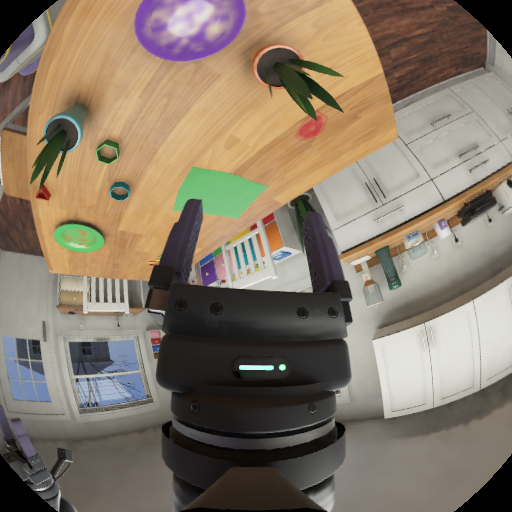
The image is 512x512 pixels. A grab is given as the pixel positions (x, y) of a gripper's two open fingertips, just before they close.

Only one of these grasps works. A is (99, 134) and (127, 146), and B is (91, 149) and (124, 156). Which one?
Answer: B

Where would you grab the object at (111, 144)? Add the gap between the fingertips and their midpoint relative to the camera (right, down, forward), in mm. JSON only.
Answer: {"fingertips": [[93, 146], [123, 155]], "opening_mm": 80, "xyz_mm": [-329, -235, 303]}

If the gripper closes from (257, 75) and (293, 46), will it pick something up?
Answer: No

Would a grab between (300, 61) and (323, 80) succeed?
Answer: No

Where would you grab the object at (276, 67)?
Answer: [[287, 102], [320, 79]]

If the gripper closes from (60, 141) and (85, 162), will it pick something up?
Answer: No

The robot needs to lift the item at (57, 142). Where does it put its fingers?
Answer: [[33, 140], [66, 172]]

